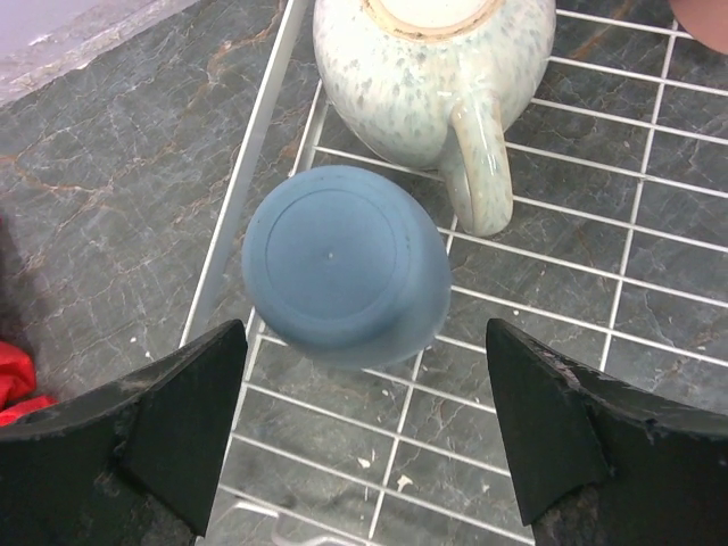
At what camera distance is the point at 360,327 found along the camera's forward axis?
11.8 cm

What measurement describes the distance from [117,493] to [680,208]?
11.72 inches

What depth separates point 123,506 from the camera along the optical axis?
2.98 inches

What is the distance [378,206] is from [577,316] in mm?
184

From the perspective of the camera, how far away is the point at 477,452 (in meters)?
0.251

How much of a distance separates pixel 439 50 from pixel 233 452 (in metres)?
0.244

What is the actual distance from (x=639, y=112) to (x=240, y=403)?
0.301 metres

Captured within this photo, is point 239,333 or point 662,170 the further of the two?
point 662,170

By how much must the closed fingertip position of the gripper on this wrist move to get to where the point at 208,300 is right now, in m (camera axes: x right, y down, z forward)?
(-0.062, -0.008, 0.026)

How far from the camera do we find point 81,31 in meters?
0.298

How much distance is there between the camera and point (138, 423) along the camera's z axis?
81 millimetres

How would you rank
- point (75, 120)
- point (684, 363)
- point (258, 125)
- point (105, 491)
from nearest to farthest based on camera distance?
point (105, 491)
point (258, 125)
point (684, 363)
point (75, 120)

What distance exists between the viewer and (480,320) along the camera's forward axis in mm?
261

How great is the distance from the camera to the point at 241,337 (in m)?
0.146

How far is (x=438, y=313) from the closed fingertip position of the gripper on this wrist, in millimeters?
26

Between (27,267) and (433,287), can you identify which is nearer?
(433,287)

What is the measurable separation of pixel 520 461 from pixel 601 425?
1.82 inches

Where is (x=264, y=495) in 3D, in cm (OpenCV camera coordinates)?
(-6.3, 13.3, 26.2)

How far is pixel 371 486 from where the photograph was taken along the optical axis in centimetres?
25.2

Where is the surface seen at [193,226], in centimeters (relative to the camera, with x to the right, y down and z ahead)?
(-11.6, -3.0, 29.1)

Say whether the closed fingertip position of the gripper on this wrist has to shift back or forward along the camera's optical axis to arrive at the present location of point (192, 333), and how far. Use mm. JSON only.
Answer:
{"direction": "forward", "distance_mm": 22}

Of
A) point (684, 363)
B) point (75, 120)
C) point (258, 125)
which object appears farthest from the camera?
point (75, 120)

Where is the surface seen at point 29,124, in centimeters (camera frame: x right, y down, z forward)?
(-24.6, -10.6, 31.6)

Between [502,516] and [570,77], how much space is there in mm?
264

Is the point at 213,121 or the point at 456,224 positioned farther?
the point at 213,121

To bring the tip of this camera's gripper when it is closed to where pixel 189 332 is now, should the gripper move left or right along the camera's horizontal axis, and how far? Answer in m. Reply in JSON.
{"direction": "left", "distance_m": 0.067}

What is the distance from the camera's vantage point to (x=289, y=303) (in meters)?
0.121
